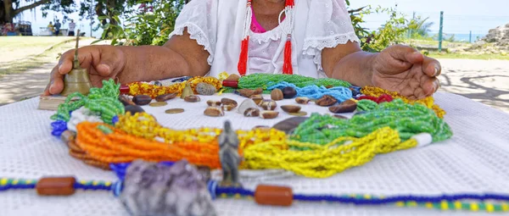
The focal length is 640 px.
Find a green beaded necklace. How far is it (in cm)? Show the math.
Position in the image: (374, 121)
Edges: (294, 131), (442, 119)
Size in the image = sqrt((442 - 294)**2 + (131 - 119)**2) = 148 px
Physical size ~ 18.2 cm
Depth = focal length * physical size / size in the image = 640 * 18.2 / 148 = 78.7 cm
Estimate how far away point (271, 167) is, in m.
0.695
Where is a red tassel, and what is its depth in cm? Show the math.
Position in the image: (243, 57)
Edges: (241, 75), (248, 36)
Size in the image = sqrt((248 - 241)**2 + (75 - 36)**2) = 40 px
Physical size ~ 8.8 cm
Depth = focal length * physical size / size in the image = 640 * 8.8 / 40 = 140.8 cm
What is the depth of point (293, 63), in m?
1.439
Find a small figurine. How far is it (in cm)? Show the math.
Position in the image: (229, 156)
Edges: (226, 121), (230, 185)
Size in the image = sqrt((230 - 226)**2 + (185 - 121)**2) = 64 px
Physical size ~ 6.5 cm
Depth = focal length * physical size / size in the image = 640 * 6.5 / 64 = 65.0 cm
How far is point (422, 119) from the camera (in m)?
0.806
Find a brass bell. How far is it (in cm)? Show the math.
Position in the image: (76, 76)
Edges: (75, 91), (79, 30)
Size in the image = sqrt((79 - 75)**2 + (91 - 30)**2) = 61 px
Physical size ~ 9.5 cm
Depth = focal length * physical size / size in the image = 640 * 9.5 / 61 = 99.7 cm
